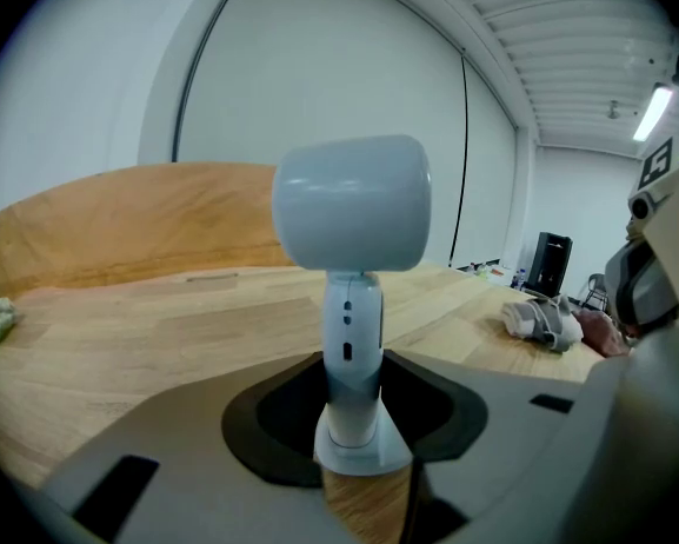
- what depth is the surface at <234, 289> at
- Maybe 322 mm.
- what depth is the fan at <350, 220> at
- Maybe 60 mm.
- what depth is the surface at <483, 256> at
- Maybe 1639 mm.
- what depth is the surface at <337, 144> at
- Maybe 61 mm.
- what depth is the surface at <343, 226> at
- Maybe 62 mm.
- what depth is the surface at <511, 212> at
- Maybe 1830 mm.
